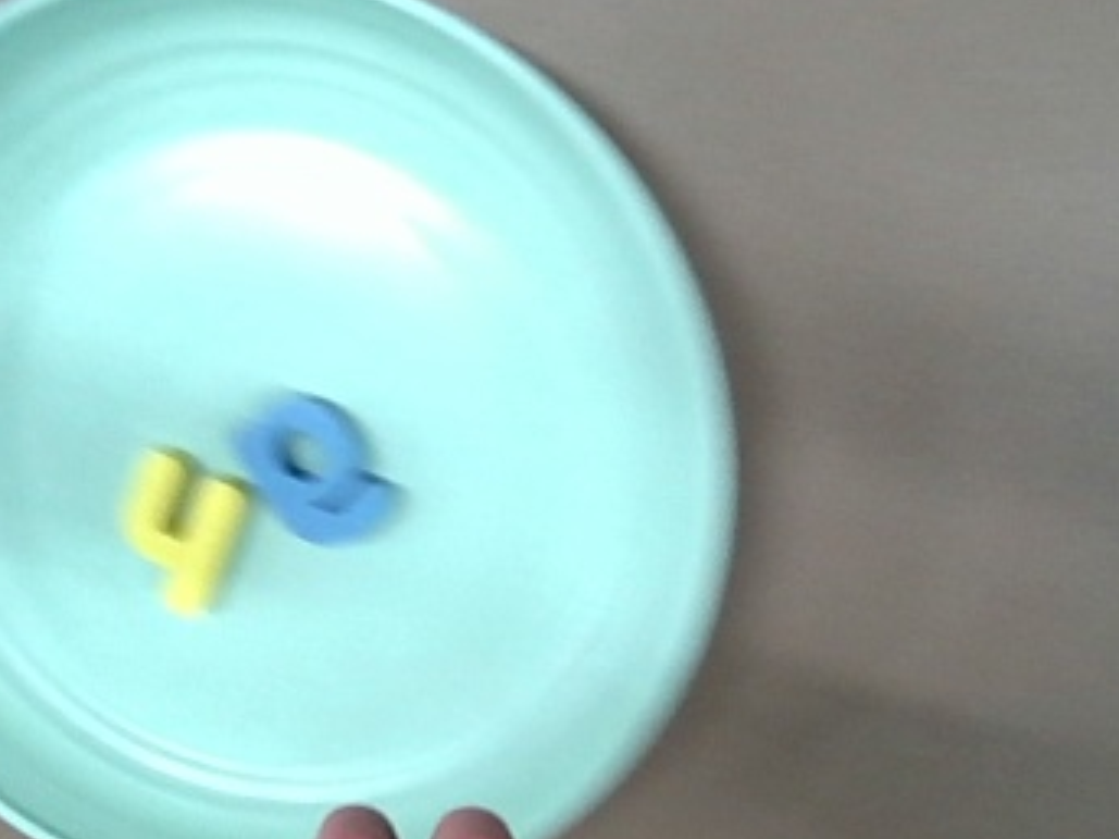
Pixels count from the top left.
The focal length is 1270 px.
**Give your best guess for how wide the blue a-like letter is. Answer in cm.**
Just about 2.5 cm.

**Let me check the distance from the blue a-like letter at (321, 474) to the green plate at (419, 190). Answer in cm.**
My estimate is 6.4 cm.

